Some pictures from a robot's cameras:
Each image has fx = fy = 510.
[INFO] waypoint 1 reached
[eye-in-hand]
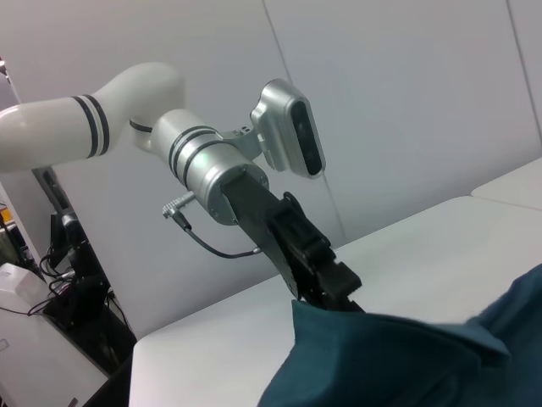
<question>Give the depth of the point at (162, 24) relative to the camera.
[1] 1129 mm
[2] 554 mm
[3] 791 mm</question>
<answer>3</answer>
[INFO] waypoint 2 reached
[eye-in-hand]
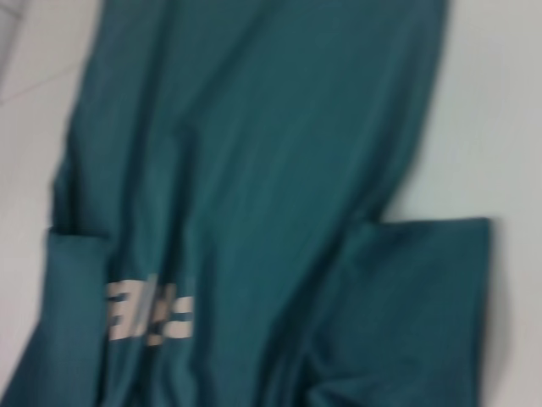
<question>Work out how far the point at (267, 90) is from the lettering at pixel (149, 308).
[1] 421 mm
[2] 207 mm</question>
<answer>2</answer>
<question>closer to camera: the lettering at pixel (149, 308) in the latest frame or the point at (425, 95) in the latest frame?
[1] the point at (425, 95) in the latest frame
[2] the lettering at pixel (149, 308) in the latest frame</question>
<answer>1</answer>
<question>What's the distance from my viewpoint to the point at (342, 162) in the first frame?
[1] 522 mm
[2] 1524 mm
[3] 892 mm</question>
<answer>3</answer>
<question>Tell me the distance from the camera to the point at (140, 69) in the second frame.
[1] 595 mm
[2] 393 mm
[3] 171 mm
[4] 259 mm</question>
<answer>1</answer>
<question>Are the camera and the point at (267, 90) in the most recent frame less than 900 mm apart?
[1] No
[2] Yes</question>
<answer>2</answer>
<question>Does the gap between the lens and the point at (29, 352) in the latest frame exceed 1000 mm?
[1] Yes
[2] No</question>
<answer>2</answer>
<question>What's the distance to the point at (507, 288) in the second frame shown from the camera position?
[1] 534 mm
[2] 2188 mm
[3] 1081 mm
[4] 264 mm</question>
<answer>4</answer>
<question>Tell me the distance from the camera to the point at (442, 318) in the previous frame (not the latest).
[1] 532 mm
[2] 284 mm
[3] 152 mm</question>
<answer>1</answer>
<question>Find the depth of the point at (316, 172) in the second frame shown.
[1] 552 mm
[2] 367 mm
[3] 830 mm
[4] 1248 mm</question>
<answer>2</answer>
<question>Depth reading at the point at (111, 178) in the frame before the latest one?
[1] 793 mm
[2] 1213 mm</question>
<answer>1</answer>
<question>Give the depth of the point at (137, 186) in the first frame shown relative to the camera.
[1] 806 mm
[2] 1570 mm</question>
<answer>1</answer>
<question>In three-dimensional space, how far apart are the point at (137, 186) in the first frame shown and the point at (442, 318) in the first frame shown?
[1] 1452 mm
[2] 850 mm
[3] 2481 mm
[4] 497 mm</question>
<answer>4</answer>
